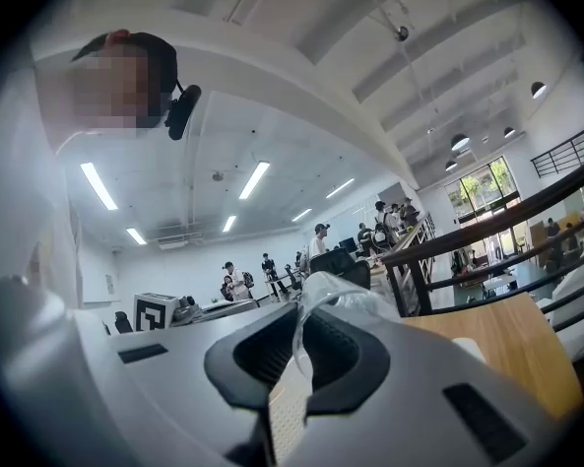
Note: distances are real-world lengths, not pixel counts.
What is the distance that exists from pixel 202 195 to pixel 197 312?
14.186 feet

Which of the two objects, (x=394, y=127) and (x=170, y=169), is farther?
(x=394, y=127)

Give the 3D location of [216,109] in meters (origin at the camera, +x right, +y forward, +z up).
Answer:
(-1.201, 1.777, 1.899)

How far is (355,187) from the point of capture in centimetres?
506.7

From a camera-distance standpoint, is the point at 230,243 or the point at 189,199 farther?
the point at 230,243

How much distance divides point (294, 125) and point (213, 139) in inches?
63.85

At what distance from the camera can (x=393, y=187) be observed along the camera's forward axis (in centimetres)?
415.9

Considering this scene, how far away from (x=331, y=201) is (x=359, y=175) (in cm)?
145.7

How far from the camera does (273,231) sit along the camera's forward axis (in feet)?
20.045

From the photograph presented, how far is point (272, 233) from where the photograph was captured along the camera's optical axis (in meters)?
6.229

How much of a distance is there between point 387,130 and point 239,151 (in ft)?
12.442

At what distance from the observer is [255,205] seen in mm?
5389

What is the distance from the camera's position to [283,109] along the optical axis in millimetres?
855

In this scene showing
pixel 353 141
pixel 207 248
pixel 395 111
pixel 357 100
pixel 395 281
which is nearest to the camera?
pixel 395 281

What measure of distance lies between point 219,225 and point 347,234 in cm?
469.4

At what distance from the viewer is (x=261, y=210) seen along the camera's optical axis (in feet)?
19.186

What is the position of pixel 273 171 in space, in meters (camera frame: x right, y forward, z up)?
(-0.534, 3.975, 1.719)

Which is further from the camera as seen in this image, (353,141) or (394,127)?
(394,127)

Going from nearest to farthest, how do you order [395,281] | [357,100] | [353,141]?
[395,281] < [353,141] < [357,100]

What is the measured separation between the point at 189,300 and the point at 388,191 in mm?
5488

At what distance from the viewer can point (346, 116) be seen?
3.431 ft

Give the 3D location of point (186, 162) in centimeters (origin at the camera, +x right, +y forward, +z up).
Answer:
(-191.6, 224.1, 127.1)

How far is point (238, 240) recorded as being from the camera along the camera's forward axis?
18.588 feet
